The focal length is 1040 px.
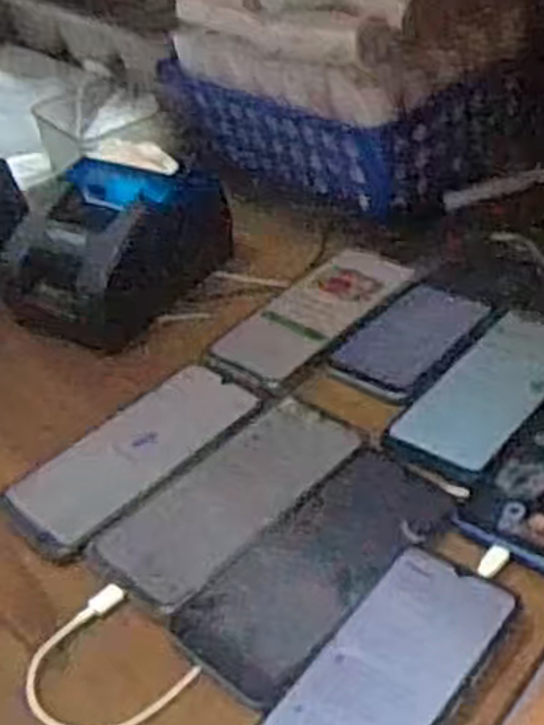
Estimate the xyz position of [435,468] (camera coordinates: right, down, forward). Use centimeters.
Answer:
(9.8, 6.3, 61.7)

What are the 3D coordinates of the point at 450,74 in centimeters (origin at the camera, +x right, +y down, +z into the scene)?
(14.4, -23.2, 82.6)

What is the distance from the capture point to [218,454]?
662mm

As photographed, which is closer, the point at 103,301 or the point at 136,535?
the point at 136,535

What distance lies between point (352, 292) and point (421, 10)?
0.227 m

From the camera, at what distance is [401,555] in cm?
56.2

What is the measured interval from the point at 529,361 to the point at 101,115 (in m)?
0.526

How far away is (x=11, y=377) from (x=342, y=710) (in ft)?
1.344

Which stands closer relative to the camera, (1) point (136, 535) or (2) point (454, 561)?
(2) point (454, 561)

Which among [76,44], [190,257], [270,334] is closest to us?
[270,334]

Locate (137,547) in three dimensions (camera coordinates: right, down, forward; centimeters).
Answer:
(-7.5, 10.5, 60.3)

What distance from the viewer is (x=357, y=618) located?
0.539m

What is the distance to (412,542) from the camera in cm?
57.0

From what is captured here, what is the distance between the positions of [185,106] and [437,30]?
263 mm

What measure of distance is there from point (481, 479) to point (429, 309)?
0.173 meters

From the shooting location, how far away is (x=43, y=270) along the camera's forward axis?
31.48 inches

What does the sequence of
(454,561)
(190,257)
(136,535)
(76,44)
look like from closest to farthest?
(454,561), (136,535), (190,257), (76,44)

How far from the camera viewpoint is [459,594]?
0.536m

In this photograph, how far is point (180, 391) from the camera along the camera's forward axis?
72.0 centimetres

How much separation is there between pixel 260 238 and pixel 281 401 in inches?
7.70

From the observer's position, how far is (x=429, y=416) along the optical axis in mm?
656

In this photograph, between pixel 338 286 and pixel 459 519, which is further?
pixel 338 286

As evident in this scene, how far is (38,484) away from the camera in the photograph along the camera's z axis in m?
0.654
